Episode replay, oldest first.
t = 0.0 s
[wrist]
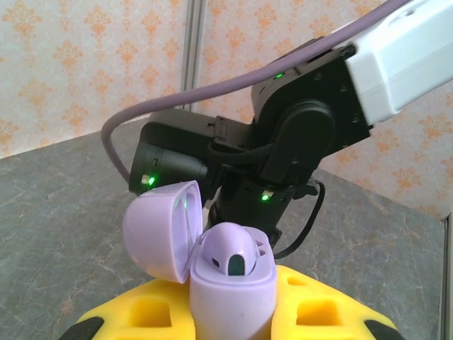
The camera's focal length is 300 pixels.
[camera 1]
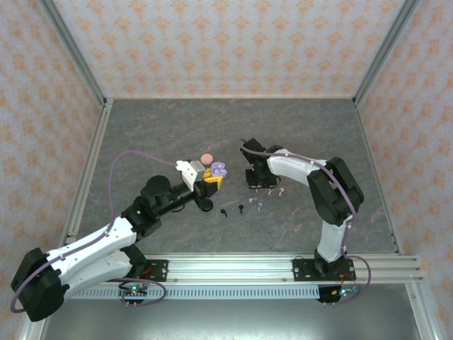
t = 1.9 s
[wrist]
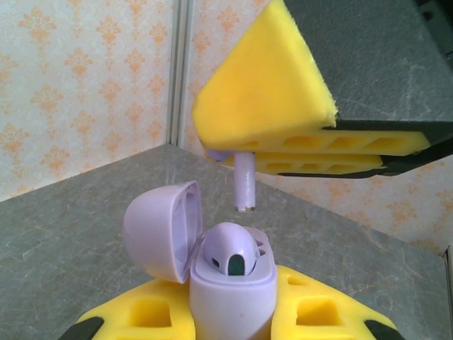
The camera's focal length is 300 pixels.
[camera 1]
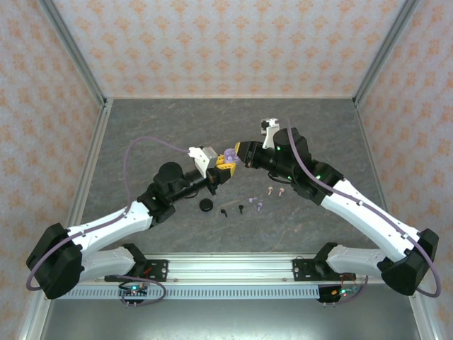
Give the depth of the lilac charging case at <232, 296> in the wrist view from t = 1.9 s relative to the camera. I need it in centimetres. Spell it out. six centimetres
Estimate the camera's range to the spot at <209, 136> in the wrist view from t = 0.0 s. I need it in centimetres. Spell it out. twenty-one centimetres
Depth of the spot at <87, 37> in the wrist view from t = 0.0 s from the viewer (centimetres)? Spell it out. sixty-one centimetres
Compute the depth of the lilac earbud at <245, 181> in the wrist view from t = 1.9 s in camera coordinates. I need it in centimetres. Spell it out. eight centimetres
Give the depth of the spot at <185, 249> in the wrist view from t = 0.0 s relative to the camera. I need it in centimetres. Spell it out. seven centimetres
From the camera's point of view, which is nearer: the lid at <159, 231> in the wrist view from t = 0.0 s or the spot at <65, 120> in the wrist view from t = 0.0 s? the lid at <159, 231> in the wrist view from t = 0.0 s
